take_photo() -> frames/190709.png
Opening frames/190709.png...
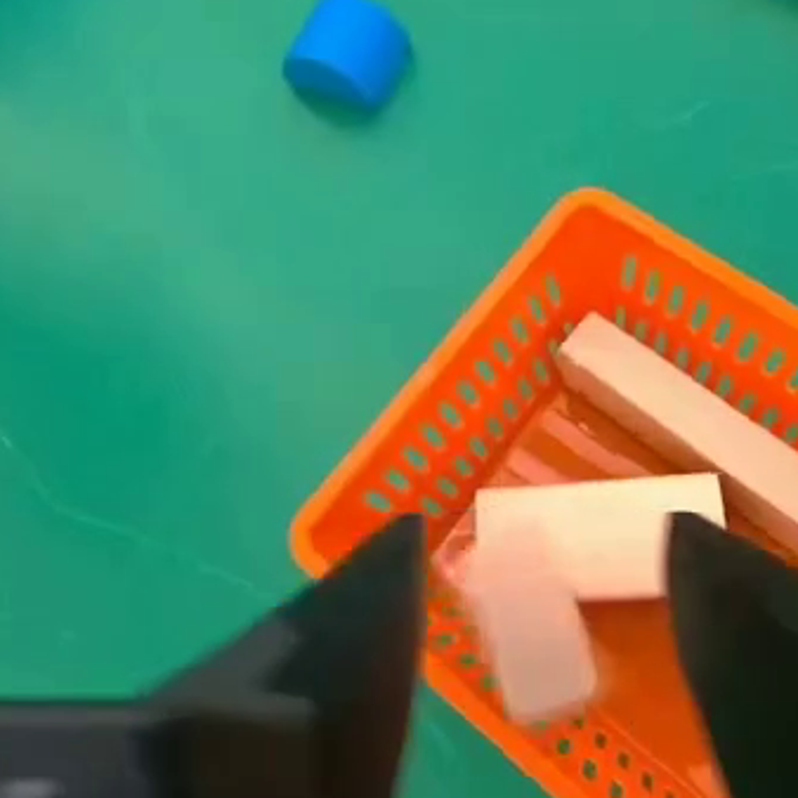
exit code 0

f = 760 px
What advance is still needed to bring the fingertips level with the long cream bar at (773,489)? Roughly 64 mm
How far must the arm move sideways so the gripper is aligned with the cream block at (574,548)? Right 15 mm
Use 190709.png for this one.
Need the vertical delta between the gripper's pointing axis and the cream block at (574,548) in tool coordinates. Down 39 mm
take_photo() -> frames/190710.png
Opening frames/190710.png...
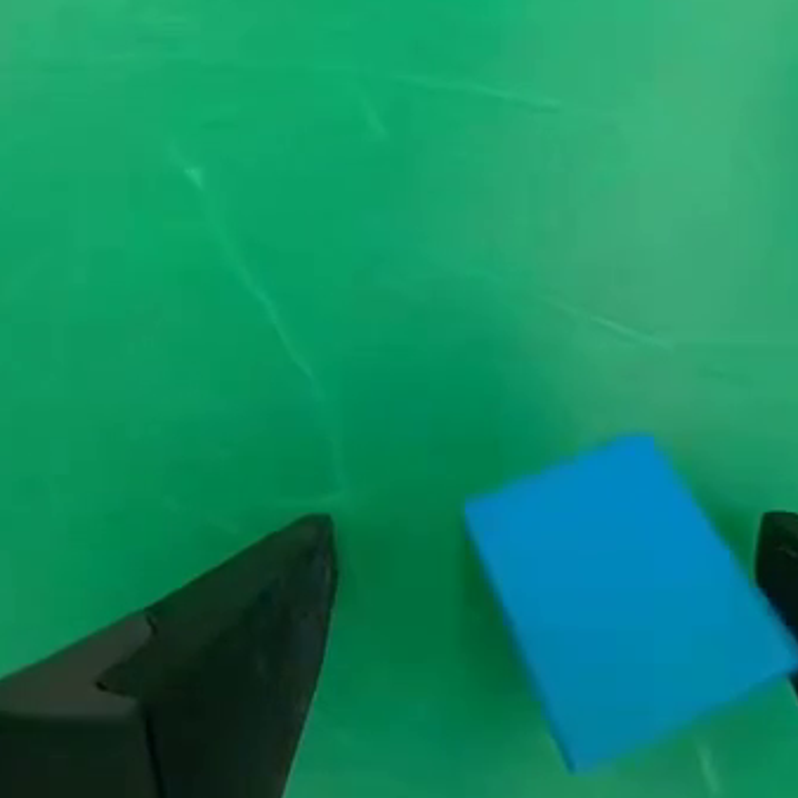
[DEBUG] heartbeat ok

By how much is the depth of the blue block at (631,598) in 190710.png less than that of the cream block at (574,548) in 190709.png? 89 mm
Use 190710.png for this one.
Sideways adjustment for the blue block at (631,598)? Right 9 mm
